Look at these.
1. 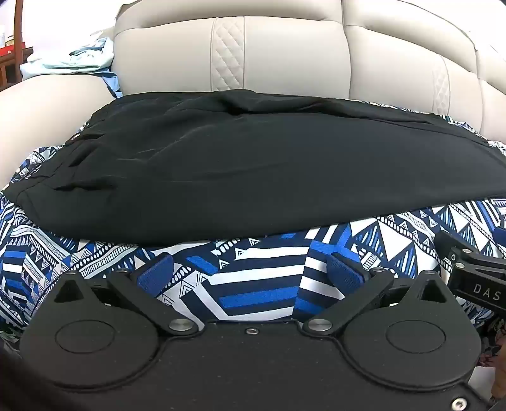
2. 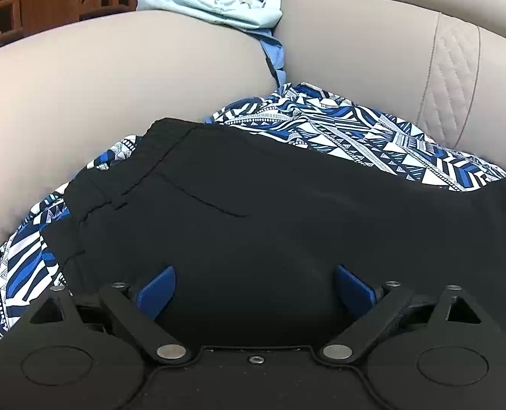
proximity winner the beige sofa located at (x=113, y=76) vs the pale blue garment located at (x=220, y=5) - the beige sofa
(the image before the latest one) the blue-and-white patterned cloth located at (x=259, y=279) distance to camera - 135 millimetres
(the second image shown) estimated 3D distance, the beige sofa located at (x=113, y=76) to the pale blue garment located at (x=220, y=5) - 251 millimetres
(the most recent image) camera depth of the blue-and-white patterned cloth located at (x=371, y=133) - 315 millimetres
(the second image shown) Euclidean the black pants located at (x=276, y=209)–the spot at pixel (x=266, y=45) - 391 millimetres
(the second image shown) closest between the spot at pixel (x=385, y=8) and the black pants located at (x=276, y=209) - the black pants located at (x=276, y=209)
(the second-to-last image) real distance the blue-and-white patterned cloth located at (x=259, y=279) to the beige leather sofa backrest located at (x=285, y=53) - 510 millimetres
